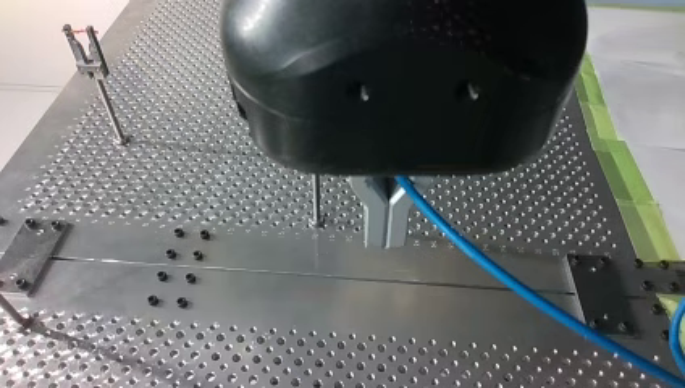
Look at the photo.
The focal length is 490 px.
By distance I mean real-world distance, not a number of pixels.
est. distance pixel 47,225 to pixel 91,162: 11.3 centimeters
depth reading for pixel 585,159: 68.3 centimeters
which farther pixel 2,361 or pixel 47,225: pixel 47,225
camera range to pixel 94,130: 69.4 centimeters
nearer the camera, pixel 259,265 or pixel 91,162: pixel 259,265
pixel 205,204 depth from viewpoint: 60.7 centimeters
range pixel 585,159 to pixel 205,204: 51.4 centimeters
